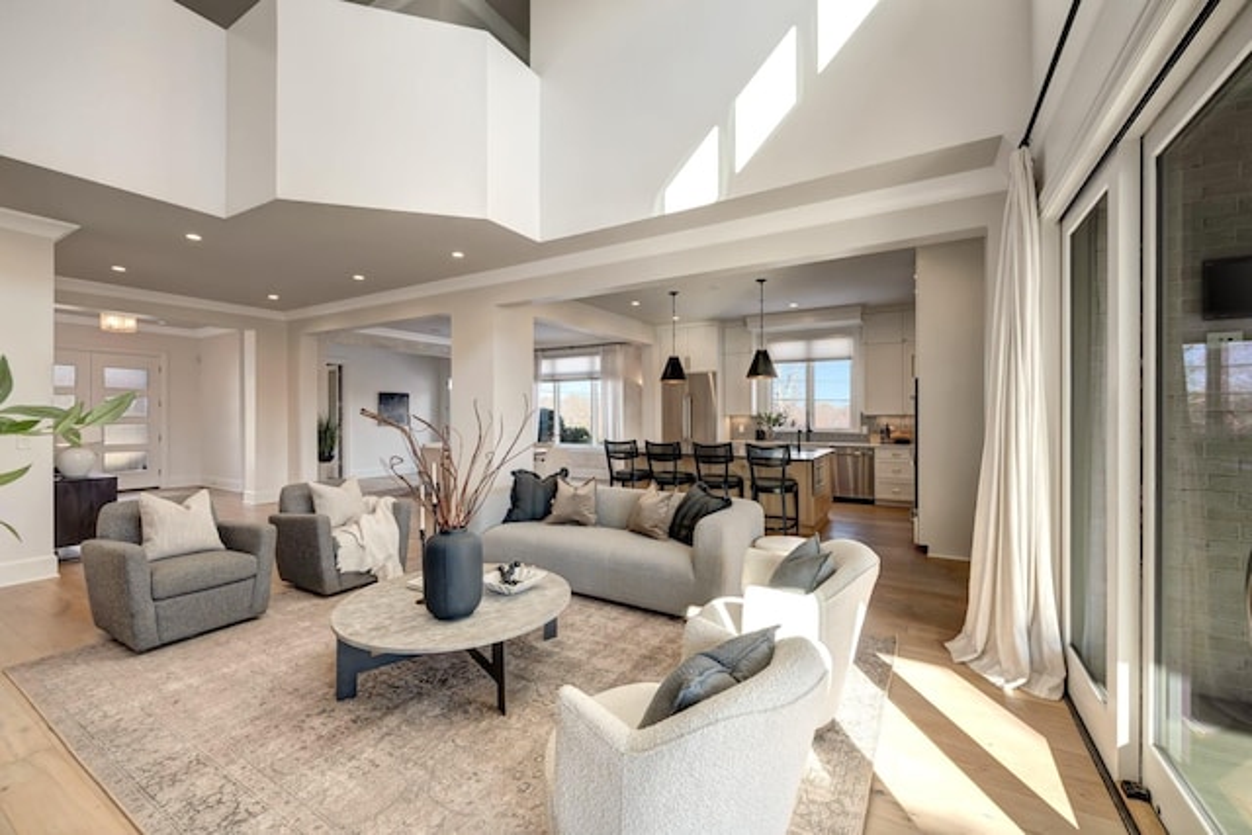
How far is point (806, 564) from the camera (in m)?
2.337
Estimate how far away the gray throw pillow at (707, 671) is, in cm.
137.8
